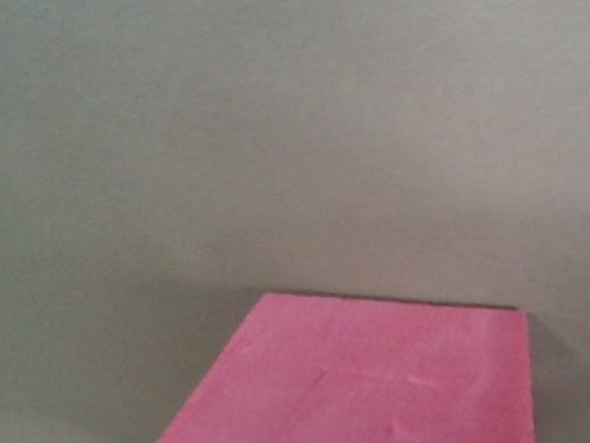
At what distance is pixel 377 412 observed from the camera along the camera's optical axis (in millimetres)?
123

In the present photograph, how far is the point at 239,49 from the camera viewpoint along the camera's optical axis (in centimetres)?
16.0

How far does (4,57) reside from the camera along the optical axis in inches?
6.93

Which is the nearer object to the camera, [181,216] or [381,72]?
[381,72]

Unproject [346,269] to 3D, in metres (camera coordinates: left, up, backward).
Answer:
(-0.012, -0.011, -0.169)

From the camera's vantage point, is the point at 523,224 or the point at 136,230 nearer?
the point at 523,224

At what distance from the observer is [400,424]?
11.9cm

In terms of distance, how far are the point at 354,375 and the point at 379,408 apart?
1.1 centimetres

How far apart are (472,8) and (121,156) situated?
0.083 m

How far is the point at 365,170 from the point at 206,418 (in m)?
0.063

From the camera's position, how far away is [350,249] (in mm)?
167

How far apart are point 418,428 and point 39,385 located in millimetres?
120

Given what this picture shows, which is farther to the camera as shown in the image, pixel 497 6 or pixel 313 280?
pixel 313 280

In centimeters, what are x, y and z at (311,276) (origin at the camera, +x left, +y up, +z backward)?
(-0.4, -1.3, -17.2)

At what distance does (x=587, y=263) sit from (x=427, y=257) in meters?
0.034

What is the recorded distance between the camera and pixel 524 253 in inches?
6.13

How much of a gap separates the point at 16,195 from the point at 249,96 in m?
0.063

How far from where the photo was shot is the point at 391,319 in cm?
15.5

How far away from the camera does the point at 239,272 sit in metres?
0.176

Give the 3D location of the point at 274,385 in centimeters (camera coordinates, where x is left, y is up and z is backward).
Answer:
(0.3, -2.9, -13.3)

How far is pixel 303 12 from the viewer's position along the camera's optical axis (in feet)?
0.506
